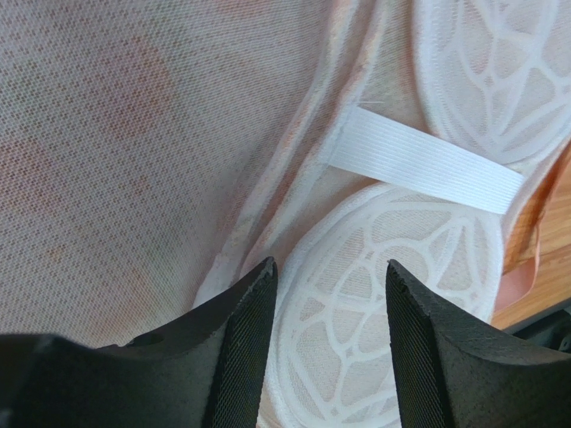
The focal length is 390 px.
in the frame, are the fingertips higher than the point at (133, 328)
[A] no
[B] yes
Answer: B
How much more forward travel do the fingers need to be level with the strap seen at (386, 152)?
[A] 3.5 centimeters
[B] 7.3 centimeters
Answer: A
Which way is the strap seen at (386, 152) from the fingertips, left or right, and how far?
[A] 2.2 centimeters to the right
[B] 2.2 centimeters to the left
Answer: A
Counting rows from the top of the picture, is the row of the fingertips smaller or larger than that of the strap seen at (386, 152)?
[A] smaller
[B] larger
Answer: B
